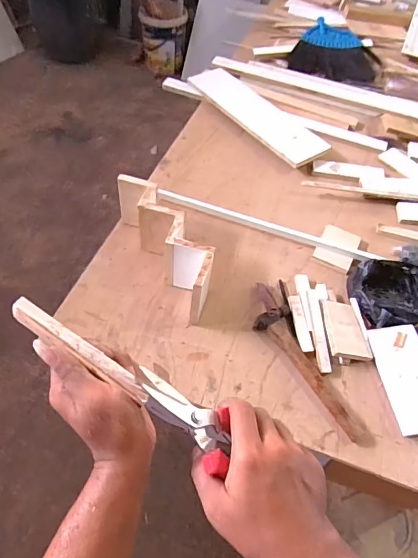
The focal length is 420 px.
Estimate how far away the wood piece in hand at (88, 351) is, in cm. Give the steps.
Opposite edges: (12, 304), (147, 398)
Real size parallel to the image plane: about 14.4 cm
Size in pixels = sqrt((147 - 12)^2 + (398 - 304)^2) = 165 px
Distance from the camera = focal length * real size / size in pixels = 420 * 14.4 / 165 = 36.7 cm
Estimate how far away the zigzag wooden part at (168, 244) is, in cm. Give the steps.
Opposite edges: (119, 174), (204, 304)
Real size parallel to the image plane: about 34.8 cm
Size in pixels = sqrt((204 - 119)^2 + (304 - 174)^2) = 155 px
Distance from the camera = focal length * real size / size in pixels = 420 * 34.8 / 155 = 94.3 cm
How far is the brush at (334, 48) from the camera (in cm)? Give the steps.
Opposite edges: (294, 46), (375, 79)
Real size parallel to the image plane: about 31.1 cm
Size in pixels = sqrt((375 - 294)^2 + (79 - 46)^2) = 87 px
Distance from the camera = focal length * real size / size in pixels = 420 * 31.1 / 87 = 150.1 cm
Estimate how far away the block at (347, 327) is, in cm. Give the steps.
Opposite edges: (322, 301), (371, 360)
Real size parallel to the image plane: about 16.3 cm
Size in pixels = sqrt((371 - 322)^2 + (360 - 301)^2) = 77 px
Distance from the camera = focal length * real size / size in pixels = 420 * 16.3 / 77 = 88.9 cm
